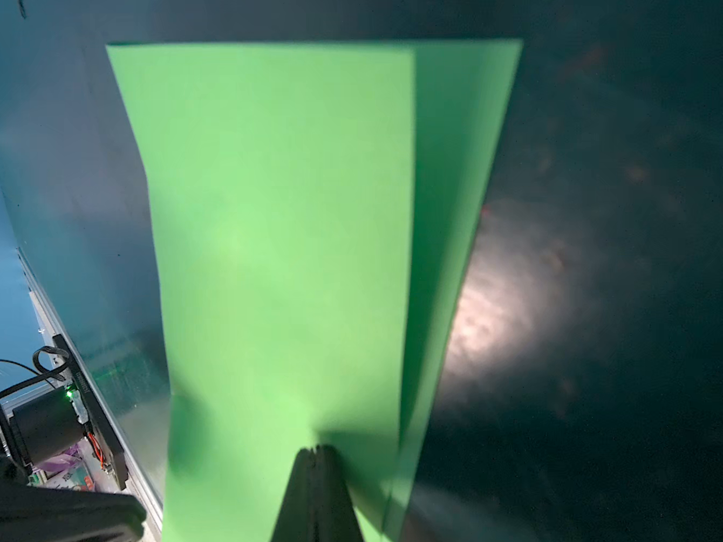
Can you tell how far pixel [200, 385] is from the camera in metres? 0.128
What's the distance from my viewpoint to pixel [506, 399] in metres? 0.059
Range to pixel [680, 139] in metres? 0.040
If you measured from the camera, how much farther would pixel [70, 366] be than pixel [219, 145] in metres? 0.298
